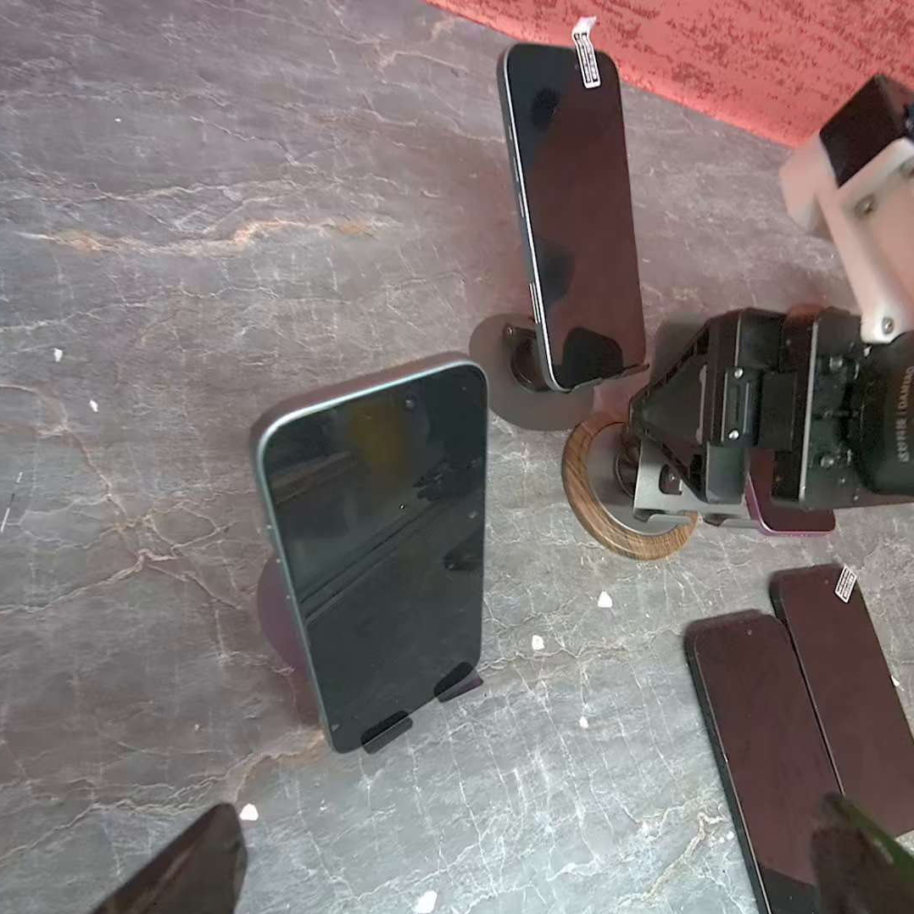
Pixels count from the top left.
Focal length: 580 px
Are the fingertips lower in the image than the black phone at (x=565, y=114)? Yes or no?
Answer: Yes.
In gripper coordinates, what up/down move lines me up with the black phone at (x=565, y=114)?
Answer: It's 0.121 m up.
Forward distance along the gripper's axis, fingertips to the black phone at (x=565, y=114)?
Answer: 0.262 m ahead.
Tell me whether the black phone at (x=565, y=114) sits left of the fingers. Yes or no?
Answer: no
